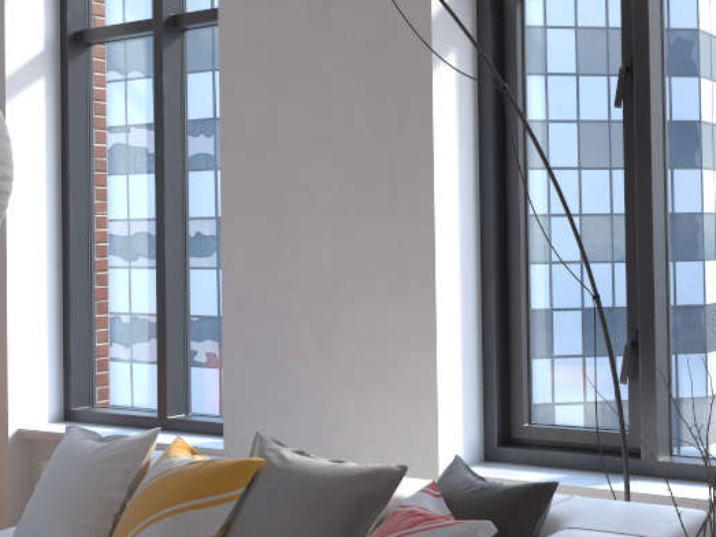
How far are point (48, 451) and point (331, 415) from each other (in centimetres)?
176

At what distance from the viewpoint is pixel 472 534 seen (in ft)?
8.64

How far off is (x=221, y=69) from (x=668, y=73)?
5.77ft

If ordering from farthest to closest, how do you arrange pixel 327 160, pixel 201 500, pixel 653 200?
pixel 327 160
pixel 653 200
pixel 201 500

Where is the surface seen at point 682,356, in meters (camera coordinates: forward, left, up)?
(4.34, -1.15, -0.31)

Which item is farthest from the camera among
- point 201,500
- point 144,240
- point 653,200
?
point 144,240

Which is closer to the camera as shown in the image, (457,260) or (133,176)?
(457,260)

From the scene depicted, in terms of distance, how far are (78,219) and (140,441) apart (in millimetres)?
2400

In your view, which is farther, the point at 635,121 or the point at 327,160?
the point at 327,160

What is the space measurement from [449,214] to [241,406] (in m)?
1.17

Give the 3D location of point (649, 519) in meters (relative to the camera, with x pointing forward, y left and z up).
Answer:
(3.04, -0.72, -0.62)

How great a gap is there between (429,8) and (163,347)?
2.11 metres

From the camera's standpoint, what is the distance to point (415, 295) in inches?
173

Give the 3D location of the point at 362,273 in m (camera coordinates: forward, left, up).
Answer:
(4.53, -0.02, -0.02)

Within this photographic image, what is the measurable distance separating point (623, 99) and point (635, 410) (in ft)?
3.67

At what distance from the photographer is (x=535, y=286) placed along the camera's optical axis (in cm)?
465

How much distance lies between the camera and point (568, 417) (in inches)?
180

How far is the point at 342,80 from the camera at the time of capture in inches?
179

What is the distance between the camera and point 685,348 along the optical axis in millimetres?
4327

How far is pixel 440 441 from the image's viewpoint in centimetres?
437

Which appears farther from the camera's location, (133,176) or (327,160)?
(133,176)

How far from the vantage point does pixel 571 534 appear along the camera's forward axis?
2.89 metres

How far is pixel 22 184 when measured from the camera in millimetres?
5709
